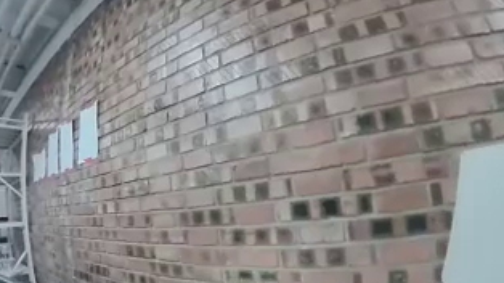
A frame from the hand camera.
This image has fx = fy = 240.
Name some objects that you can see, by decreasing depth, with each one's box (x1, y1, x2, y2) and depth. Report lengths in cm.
- white paper sheet: [58, 122, 75, 172]; 123.4 cm
- white paper sheet: [77, 101, 100, 164]; 107.0 cm

